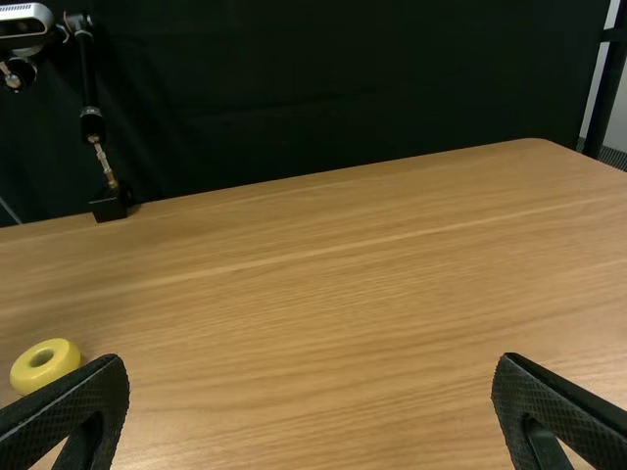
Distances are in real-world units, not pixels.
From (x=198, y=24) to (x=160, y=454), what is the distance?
0.63 metres

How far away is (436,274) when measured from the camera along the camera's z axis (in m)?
0.36

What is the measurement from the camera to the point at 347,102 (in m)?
0.70

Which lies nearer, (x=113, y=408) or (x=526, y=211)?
(x=113, y=408)

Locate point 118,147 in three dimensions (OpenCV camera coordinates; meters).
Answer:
(-0.354, -0.168, 0.708)

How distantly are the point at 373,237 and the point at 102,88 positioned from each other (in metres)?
0.55

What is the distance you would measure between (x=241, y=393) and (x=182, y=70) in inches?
22.76

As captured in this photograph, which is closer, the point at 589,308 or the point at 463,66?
the point at 589,308

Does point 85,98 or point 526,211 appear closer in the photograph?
point 526,211

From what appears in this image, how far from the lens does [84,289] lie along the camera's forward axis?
0.42m

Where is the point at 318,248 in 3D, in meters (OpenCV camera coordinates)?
(0.013, 0.013, 0.432)

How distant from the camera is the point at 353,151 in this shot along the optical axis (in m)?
0.75

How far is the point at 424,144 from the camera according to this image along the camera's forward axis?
2.490 feet

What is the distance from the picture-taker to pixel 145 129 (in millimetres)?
698

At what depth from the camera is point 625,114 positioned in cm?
124.3

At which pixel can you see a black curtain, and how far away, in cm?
(324,88), 69.0 cm

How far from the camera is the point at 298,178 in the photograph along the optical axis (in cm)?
61.9

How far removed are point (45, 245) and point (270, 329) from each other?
395mm
